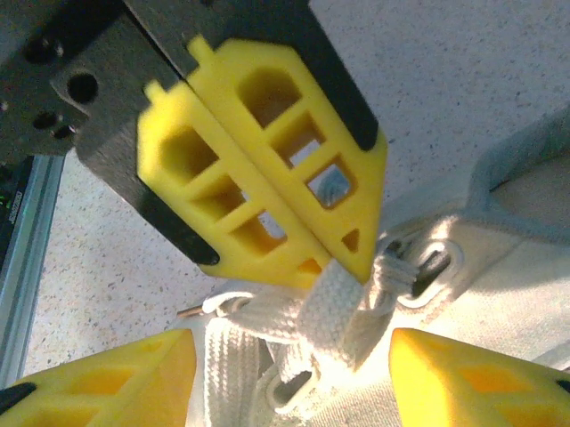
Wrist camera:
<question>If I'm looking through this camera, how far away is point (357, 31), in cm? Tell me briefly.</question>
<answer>Point (357, 31) has a depth from the camera of 33.8 centimetres.</answer>
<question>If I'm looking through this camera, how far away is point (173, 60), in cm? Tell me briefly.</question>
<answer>Point (173, 60) has a depth from the camera of 6.2 centimetres.</answer>
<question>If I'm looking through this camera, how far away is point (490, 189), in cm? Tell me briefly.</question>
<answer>Point (490, 189) has a depth from the camera of 12.8 centimetres.</answer>
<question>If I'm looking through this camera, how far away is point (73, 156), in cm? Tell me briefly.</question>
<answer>Point (73, 156) has a depth from the camera of 38.2 centimetres.</answer>
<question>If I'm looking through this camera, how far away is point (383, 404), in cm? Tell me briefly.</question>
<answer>Point (383, 404) has a depth from the camera of 11.7 centimetres.</answer>
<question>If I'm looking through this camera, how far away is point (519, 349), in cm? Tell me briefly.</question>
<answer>Point (519, 349) has a depth from the camera of 10.9 centimetres.</answer>
